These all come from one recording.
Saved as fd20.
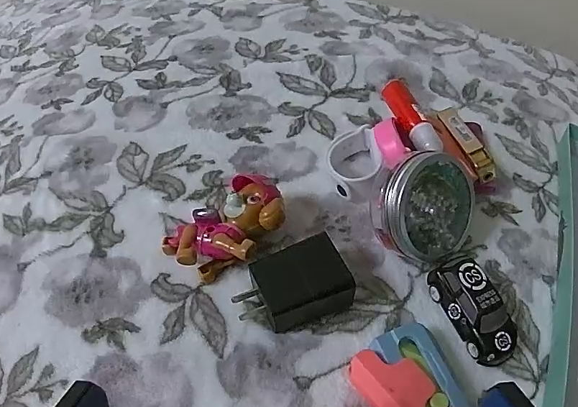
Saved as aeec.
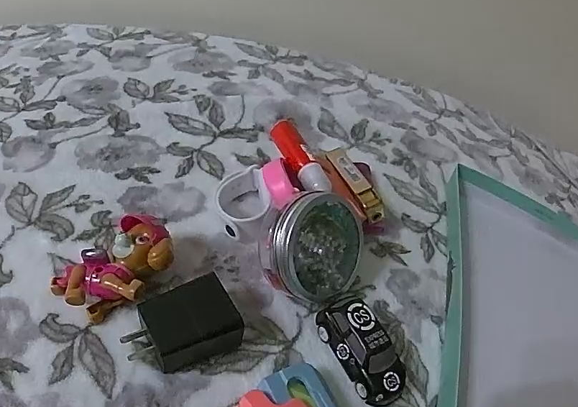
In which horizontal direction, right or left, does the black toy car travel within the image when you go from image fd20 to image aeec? left
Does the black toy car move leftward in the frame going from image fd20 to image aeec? yes
